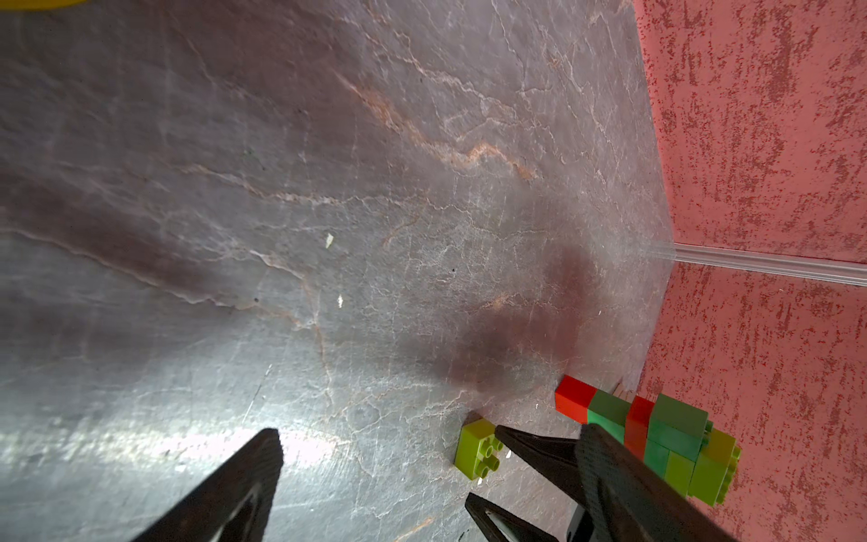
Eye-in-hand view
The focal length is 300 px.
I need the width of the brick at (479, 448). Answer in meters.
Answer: 0.033 m
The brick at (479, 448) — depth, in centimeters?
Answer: 23.7 cm
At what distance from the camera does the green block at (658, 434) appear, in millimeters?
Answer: 292 mm
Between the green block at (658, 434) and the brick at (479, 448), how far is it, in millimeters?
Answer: 190 mm
